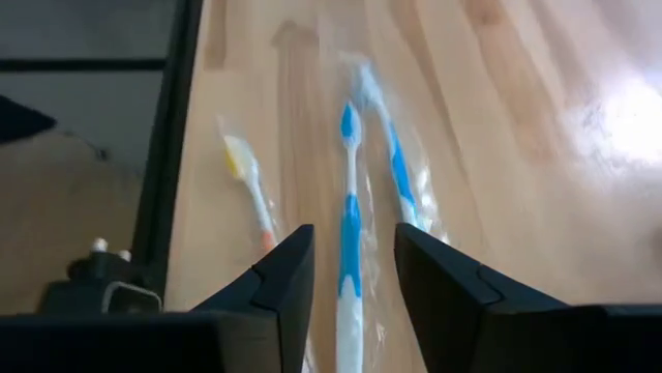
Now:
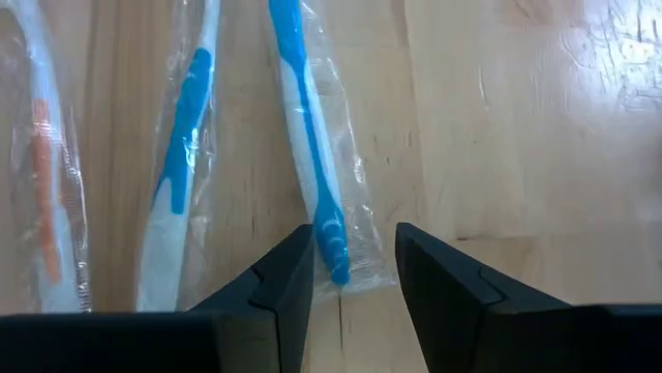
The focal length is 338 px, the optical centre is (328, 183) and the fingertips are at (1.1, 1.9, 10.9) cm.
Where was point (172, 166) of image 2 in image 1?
[349, 267]
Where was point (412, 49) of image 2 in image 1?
[472, 185]
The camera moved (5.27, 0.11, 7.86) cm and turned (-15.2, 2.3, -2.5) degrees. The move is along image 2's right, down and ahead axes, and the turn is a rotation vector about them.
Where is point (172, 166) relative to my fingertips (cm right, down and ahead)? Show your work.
Match in image 1: (349, 267)
Lens distortion: small
Without the rotation = (349, 267) rotated by (15.2, -2.3, 2.5) degrees = (333, 176)
Disparity in x = 333 − 172 = 161 px
Pixels from centre = 333 − 328 = 5 px
Depth = (focal length × move right − pixels from centre × move ahead) / disparity = (338 × 5.27 − 5 × 7.86) / 161 = (1781.26 − 39.3) / 161 = 1741.96 / 161 = 10.8 cm
Right of the camera = (x − centre x) × depth / focal length = (172 − 328) × 10.8 / 338 = -5.0 cm
Down from the camera = (y − centre y) × depth / focal length = (166 − 183) × 10.8 / 338 = -0.5 cm
From the fingertips = (right, down, depth) − fingertips = (-5.0, -0.5, 10.8) − (1.1, 1.9, 10.9) = (-6.1, -2.4, -0.1) cm
Between the fingers? no
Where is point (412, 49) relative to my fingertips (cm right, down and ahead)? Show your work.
Match in image 1: (472, 185)
Lens distortion: small
Without the rotation = (472, 185) rotated by (15.2, -2.3, 2.5) degrees = (462, 100)
Disparity in y = 100 − 49 = 51 px
Pixels from centre = 100 − 183 = -83 px
Depth = (focal length × move down − pixels from centre × move ahead) / disparity = (338 × 0.11 − (-83) × 7.86) / 51 = (37.18 − (-652.38)) / 51 = 689.56 / 51 = 13.5 cm
Right of the camera = (x − centre x) × depth / focal length = (412 − 328) × 13.5 / 338 = 3.4 cm
Down from the camera = (y − centre y) × depth / focal length = (49 − 183) × 13.5 / 338 = -5.4 cm
From the fingertips = (right, down, depth) − fingertips = (3.4, -5.4, 13.5) − (1.1, 1.9, 10.9) = (2.3, -7.3, 2.6) cm
Between the fingers? no
